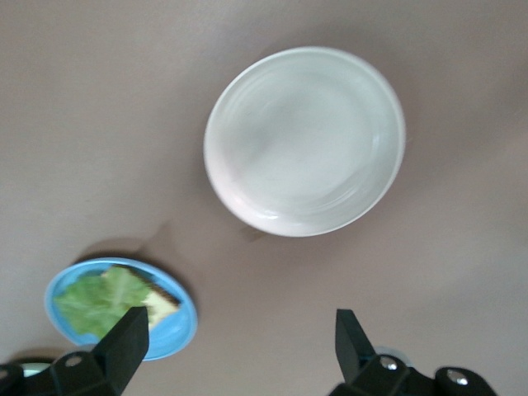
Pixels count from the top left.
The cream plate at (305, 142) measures 20 centimeters across.
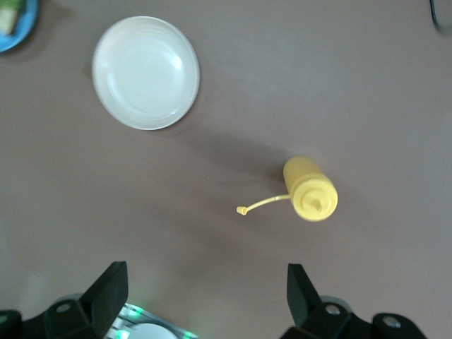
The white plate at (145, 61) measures 20 centimeters across.
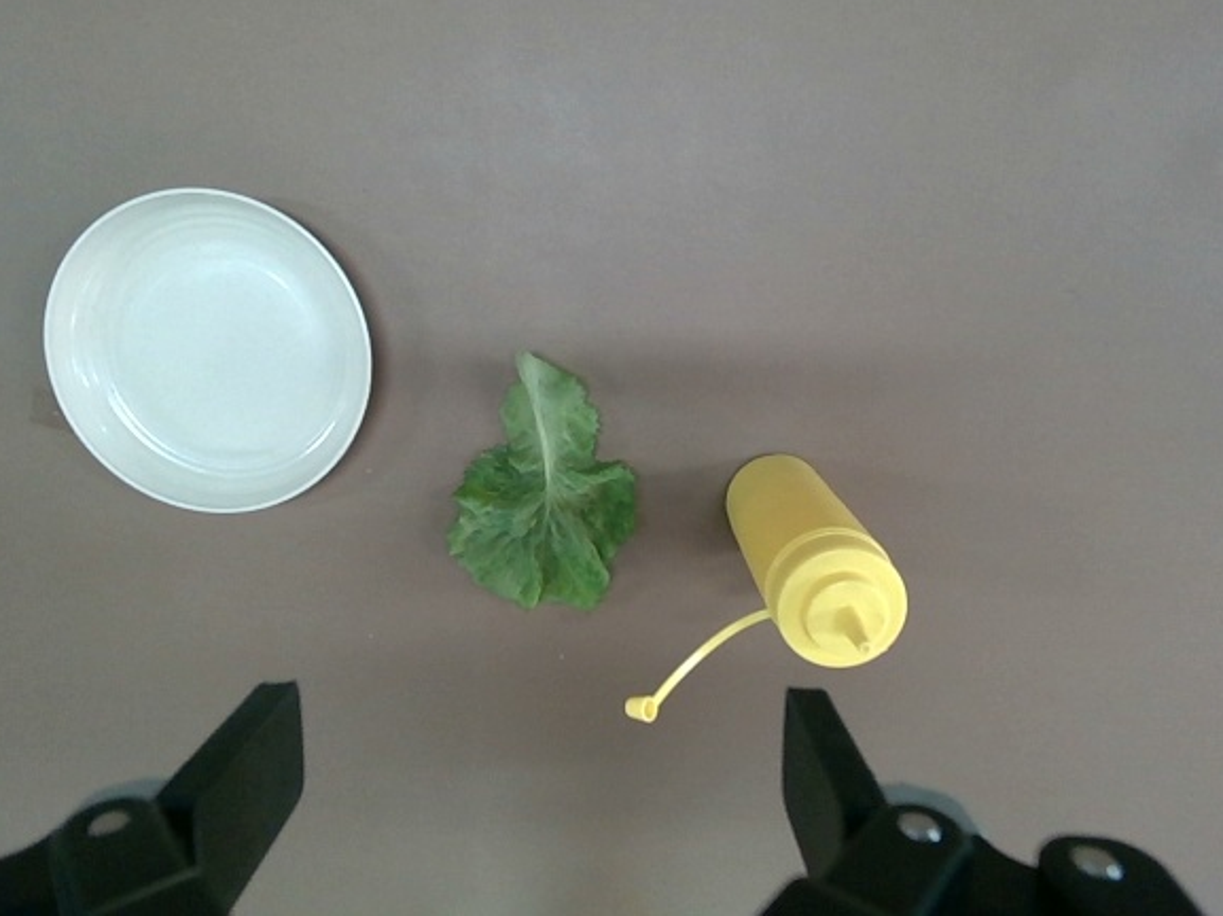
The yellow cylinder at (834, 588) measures 6 centimeters across.
